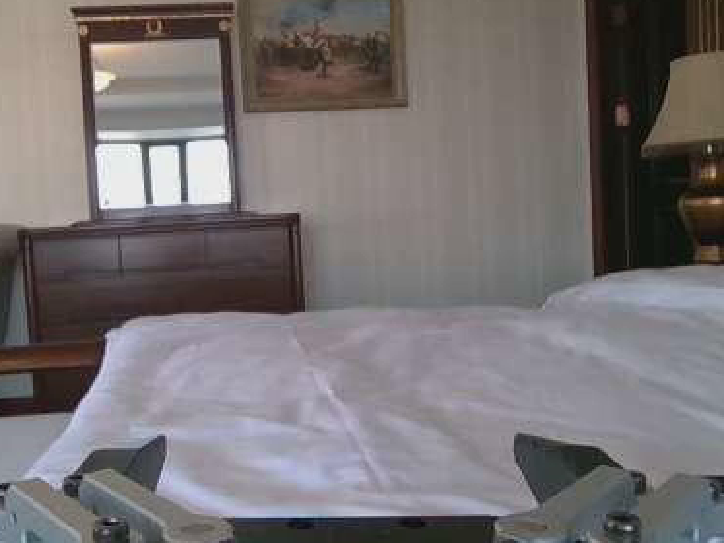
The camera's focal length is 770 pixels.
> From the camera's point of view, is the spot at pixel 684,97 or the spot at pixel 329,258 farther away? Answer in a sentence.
It's the spot at pixel 329,258.
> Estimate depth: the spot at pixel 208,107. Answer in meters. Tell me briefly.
Close to 3.60m.
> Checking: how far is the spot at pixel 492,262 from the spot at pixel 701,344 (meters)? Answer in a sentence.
The distance is about 2.89m.
